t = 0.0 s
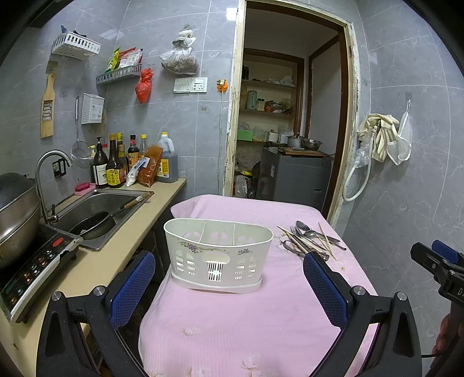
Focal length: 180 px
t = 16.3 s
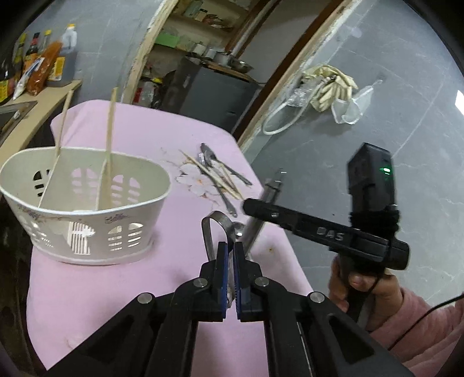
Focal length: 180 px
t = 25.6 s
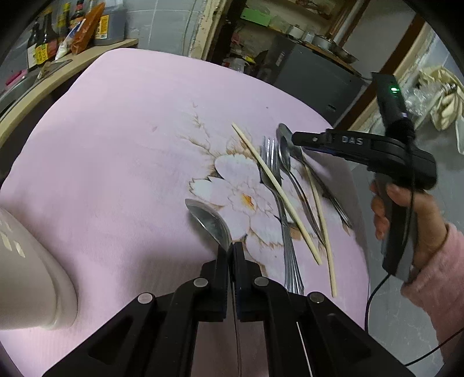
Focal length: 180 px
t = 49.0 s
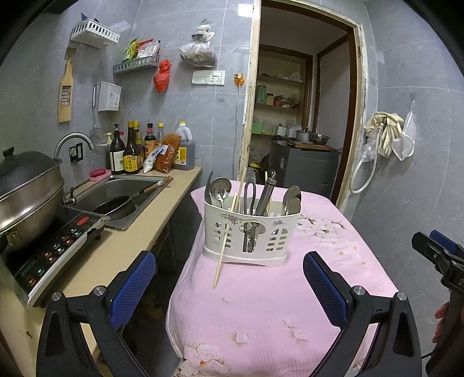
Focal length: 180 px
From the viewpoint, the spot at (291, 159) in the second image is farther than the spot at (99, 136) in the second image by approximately 25.1 inches.
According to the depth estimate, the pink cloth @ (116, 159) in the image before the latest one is 5.6 inches from the camera.
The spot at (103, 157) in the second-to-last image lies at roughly 5.5 inches from the camera.
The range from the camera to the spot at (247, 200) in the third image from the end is 7.7 inches.
